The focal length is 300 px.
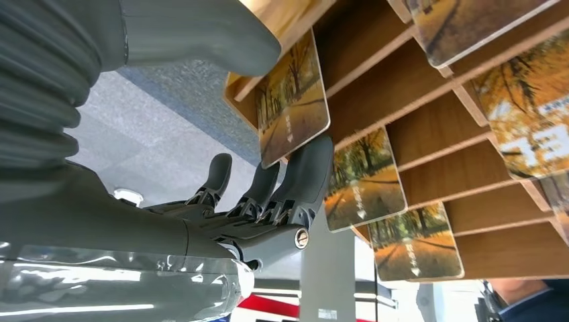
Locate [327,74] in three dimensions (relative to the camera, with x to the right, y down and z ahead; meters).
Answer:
(0.021, -0.042, 0.148)

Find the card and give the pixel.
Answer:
(292, 100)

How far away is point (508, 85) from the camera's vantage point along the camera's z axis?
0.117 m

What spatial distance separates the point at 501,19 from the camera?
88mm

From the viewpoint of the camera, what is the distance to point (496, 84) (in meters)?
0.120

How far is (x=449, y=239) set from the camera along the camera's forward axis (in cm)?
16.7

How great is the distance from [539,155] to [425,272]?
9.8 centimetres

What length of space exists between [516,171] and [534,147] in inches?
0.41

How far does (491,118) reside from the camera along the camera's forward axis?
4.73 inches

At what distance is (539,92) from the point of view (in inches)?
4.29

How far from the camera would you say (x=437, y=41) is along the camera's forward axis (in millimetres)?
99

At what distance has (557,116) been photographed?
10.4 centimetres

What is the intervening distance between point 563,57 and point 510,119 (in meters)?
0.026

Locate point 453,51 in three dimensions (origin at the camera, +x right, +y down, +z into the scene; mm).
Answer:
(55, -35, 96)
